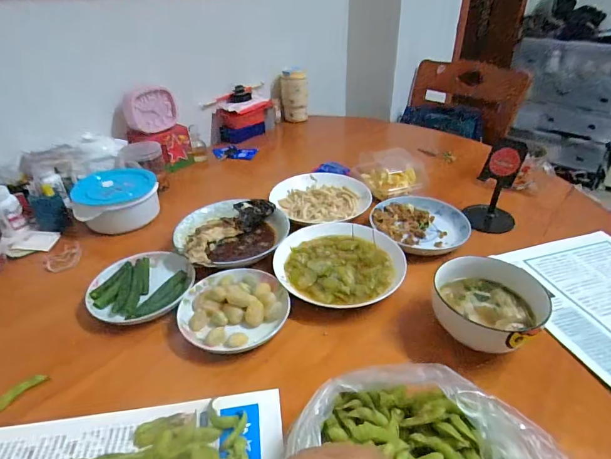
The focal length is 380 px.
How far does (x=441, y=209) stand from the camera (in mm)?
741

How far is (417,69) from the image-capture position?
1553 millimetres

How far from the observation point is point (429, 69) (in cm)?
156.0

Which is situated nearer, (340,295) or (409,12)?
(340,295)

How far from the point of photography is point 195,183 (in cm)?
98.3

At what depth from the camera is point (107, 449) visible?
0.40 meters

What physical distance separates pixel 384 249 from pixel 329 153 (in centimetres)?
63.5

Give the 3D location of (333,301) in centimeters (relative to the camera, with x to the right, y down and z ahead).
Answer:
(4.0, 10.4, 54.9)

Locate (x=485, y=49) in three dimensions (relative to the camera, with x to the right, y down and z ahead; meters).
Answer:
(0.802, -0.802, 1.689)

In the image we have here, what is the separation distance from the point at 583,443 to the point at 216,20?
1.18 m

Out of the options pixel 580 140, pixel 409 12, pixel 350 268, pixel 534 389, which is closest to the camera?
pixel 534 389

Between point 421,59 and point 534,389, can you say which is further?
point 421,59

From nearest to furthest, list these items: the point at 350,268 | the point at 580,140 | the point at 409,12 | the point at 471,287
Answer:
the point at 471,287 → the point at 350,268 → the point at 409,12 → the point at 580,140

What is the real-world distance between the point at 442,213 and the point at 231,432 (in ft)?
1.77

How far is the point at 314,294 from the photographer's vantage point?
55.9cm

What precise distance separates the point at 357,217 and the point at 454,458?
45.6 cm

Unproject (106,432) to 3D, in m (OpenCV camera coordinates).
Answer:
(-0.217, 0.221, 0.413)

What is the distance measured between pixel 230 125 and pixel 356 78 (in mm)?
713

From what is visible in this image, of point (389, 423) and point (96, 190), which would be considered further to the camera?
point (96, 190)

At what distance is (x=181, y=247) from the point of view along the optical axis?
64.9cm

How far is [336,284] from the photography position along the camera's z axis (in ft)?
1.87

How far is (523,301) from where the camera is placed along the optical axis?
1.631 ft

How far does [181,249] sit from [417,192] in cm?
72.7
